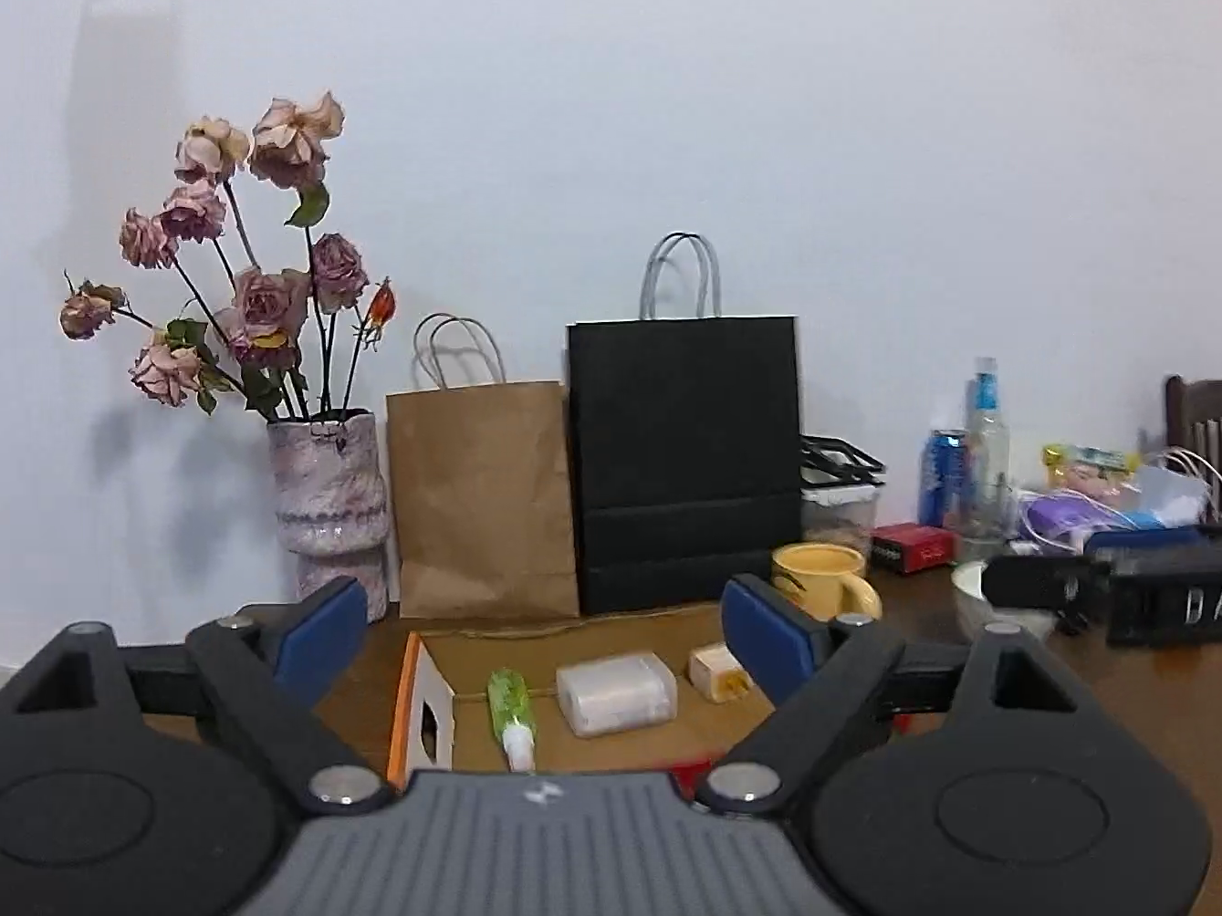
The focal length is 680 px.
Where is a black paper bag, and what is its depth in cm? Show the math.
Pixel: (684, 412)
Edges: (572, 468), (798, 457)
Apparent size = √((798 − 572)² + (468 − 457)²) = 226 px
Real size ≈ 25.7 cm
Depth = focal length × real size / apparent size = 680 × 25.7 / 226 = 77.3 cm
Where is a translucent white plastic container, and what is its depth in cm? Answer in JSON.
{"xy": [623, 692], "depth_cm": 50.3}
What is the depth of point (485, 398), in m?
0.775
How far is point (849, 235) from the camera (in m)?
0.831
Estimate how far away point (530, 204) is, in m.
0.807
